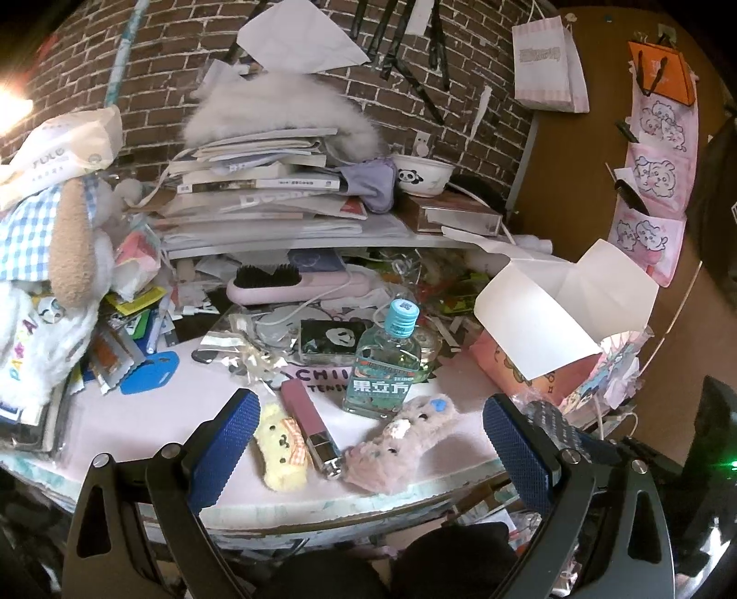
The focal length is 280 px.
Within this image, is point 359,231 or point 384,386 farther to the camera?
point 359,231

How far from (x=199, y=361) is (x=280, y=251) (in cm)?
17.1

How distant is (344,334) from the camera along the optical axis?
306mm

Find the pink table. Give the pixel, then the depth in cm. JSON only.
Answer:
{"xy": [152, 415], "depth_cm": 18.0}

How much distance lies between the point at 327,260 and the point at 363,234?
2.71 inches

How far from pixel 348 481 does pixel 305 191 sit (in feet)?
1.224

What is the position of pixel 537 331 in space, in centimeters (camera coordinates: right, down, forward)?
(14.8, 1.4, 21.6)

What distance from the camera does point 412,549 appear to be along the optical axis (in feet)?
0.831

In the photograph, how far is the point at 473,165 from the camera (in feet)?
2.339

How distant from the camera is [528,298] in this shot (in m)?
0.241

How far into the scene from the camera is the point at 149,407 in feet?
0.605

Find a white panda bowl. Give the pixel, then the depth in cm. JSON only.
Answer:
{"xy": [422, 175], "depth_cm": 40.7}

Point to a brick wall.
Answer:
(194,55)

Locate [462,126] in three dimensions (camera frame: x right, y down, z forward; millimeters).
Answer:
(263, -526, 635)

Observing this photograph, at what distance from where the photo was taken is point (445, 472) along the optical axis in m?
0.210

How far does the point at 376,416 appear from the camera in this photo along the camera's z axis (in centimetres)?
24.1

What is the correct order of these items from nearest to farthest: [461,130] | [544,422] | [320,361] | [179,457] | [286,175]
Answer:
[179,457]
[544,422]
[320,361]
[286,175]
[461,130]

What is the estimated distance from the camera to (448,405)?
0.221 meters

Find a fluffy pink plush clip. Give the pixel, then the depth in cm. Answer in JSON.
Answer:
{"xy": [399, 443], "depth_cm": 19.1}

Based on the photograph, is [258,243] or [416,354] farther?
[258,243]

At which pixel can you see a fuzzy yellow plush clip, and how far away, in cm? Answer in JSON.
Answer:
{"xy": [282, 449], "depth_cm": 17.3}

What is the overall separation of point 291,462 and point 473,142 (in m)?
0.858

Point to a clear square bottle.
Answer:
(383, 369)
